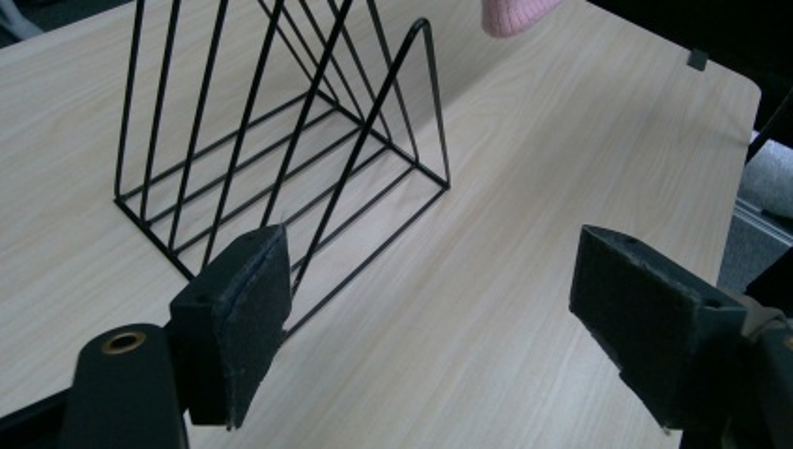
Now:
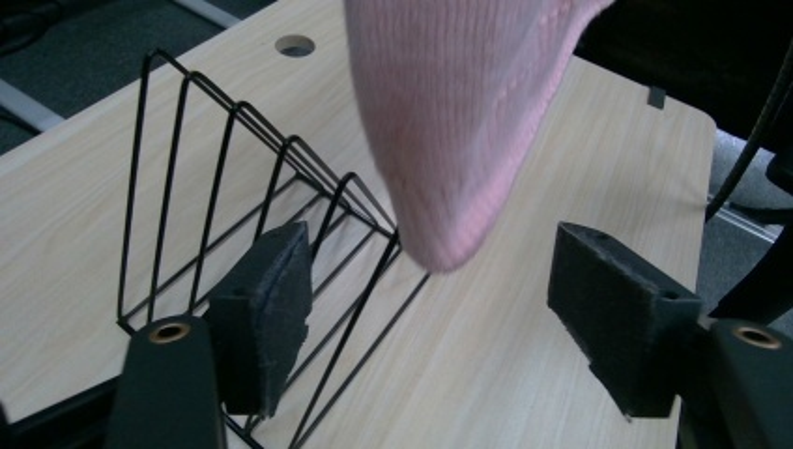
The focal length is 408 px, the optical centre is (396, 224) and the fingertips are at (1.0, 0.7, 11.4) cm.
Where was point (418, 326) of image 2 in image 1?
[425, 239]
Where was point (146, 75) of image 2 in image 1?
out of view
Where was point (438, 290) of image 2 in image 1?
[450, 208]
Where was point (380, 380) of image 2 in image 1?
[379, 286]
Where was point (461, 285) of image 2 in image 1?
[475, 205]
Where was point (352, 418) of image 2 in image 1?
[346, 317]
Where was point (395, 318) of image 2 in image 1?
[402, 229]
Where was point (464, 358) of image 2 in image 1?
[471, 275]
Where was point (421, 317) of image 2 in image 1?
[430, 230]
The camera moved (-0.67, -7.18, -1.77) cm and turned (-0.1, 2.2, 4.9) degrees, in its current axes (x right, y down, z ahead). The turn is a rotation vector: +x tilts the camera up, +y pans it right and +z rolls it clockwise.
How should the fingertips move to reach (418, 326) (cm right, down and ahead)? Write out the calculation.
Match in image 1: (425, 239)
Lens distortion: small
Without the rotation = (425, 239) rotated by (0.1, -2.2, -4.9) degrees = (410, 236)
Disparity in y = 236 − 326 = -90 px
Pixels from centre = 236 − 224 = 12 px
Depth = (focal length × move down − pixels from centre × move ahead) ÷ disparity = (408 × (-7.18) − 12 × (-1.77)) ÷ (-90) = (-2929.44 − (-21.24)) ÷ (-90) = -2908.2 ÷ (-90) = 32.3 cm
Right of the camera = (x − centre x) × depth ÷ focal length = (418 − 396) × 32.3 ÷ 408 = 1.7 cm
Down from the camera = (y − centre y) × depth ÷ focal length = (326 − 224) × 32.3 ÷ 408 = 8.1 cm
From the fingertips = (right, down, depth) − fingertips = (1.7, 8.1, 32.3) − (1.0, 0.7, 11.4) = (0.7, 7.4, 20.9) cm
Between the fingers? no
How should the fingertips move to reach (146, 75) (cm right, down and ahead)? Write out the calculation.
Match in image 1: out of view, so can't triangulate
Depth ≈ 20.8 cm
Right of the camera ≈ -12.9 cm
Down from the camera ≈ -7.7 cm
From the fingertips = (right, down, depth) − fingertips = (-12.9, -7.7, 20.8) − (1.0, 0.7, 11.4) = (-13.9, -8.4, 9.4) cm
Between the fingers? no
